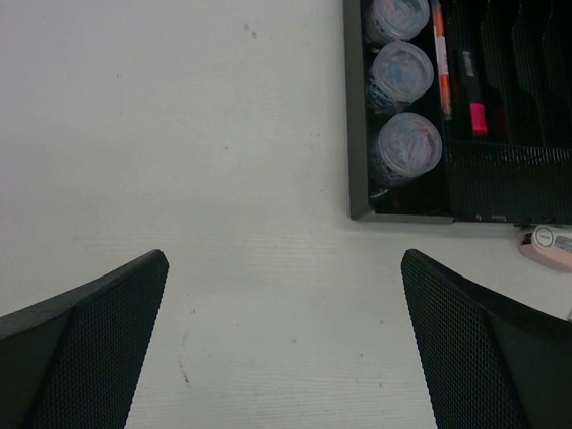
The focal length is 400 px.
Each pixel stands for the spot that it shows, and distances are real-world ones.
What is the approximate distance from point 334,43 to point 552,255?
31.9cm

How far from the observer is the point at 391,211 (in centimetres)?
35.2

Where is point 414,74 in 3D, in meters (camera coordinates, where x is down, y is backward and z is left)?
(-0.136, -0.378, -0.125)

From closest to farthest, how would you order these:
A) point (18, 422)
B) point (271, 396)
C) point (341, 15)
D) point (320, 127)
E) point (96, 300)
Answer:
point (18, 422)
point (96, 300)
point (271, 396)
point (320, 127)
point (341, 15)

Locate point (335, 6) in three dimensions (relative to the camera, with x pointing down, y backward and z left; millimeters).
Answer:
(-233, -439, -56)

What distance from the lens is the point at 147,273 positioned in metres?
0.137

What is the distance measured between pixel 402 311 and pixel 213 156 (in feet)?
0.769

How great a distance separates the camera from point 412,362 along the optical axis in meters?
0.368

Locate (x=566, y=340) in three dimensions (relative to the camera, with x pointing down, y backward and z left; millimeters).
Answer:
(21, -64, -47)

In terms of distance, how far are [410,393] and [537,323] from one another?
326 millimetres

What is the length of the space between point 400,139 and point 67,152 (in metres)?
0.300

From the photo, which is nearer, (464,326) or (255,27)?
(464,326)

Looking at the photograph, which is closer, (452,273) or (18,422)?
(18,422)

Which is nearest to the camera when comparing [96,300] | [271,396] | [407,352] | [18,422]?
[18,422]

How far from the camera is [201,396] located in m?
0.333

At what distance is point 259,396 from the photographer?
1.117 feet

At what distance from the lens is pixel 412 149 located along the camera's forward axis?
0.360 meters

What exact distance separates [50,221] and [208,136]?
0.155 metres

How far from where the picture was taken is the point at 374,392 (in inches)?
14.04

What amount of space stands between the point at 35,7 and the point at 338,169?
0.329m

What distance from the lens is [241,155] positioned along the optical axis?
38.4 centimetres

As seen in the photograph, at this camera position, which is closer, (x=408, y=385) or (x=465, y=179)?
(x=408, y=385)

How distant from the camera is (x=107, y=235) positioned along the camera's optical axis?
34.8cm
